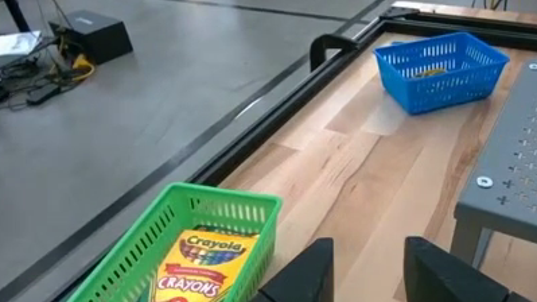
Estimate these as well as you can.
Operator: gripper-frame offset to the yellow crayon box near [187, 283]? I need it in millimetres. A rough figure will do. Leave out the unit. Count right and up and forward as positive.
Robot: [-122, -139, 194]
